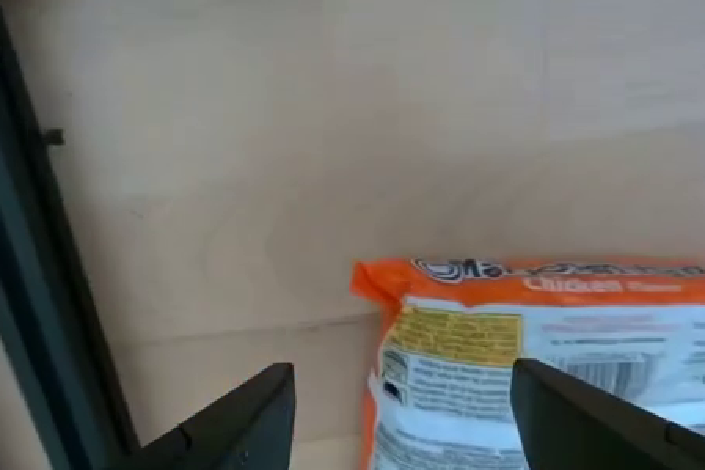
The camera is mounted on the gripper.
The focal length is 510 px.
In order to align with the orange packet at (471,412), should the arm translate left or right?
right

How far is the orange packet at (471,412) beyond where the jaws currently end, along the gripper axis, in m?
0.016 metres

